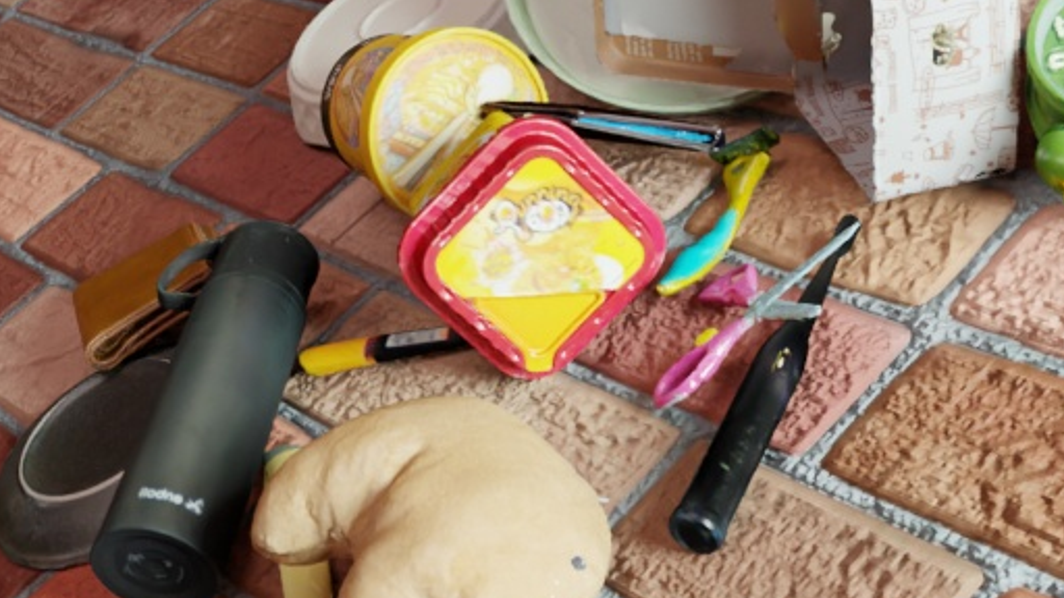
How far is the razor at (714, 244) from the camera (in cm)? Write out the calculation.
Edge pixels: (756, 130), (680, 292)
Real size across the line of sight: about 9.5 cm
Apparent size = sqrt((756 - 680)^2 + (292 - 130)^2) = 179 px
Focal length: about 1910 px
Depth = focal length * real size / apparent size = 1910 * 9.5 / 179 = 101.4 cm
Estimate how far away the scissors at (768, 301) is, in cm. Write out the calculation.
Edge pixels: (653, 399), (857, 230)
Real size across the line of sight: about 13.0 cm
Apparent size = sqrt((857 - 653)^2 + (399 - 230)^2) = 265 px
Depth = focal length * real size / apparent size = 1910 * 13.0 / 265 = 93.7 cm
